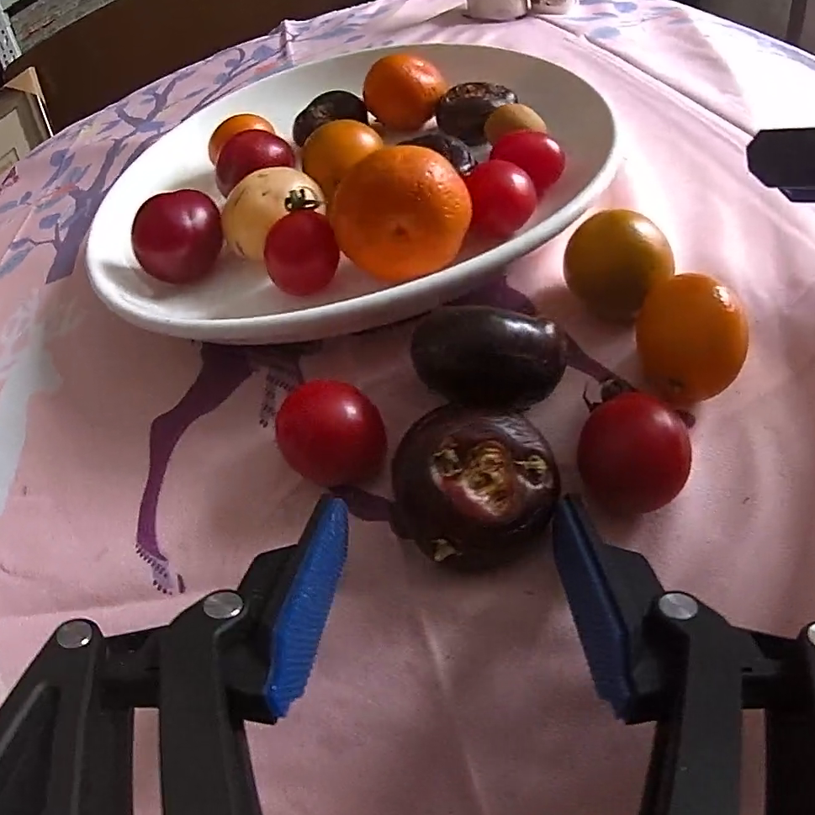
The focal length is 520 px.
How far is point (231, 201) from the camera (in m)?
0.18
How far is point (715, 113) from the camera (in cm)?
26.7
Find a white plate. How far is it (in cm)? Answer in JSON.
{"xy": [590, 104], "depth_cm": 21.5}
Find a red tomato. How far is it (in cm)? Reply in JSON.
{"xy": [330, 432], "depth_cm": 13.0}
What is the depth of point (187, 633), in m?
0.07
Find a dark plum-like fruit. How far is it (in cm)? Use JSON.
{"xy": [489, 357], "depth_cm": 12.6}
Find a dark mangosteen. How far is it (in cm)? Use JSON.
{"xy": [473, 487], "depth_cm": 11.5}
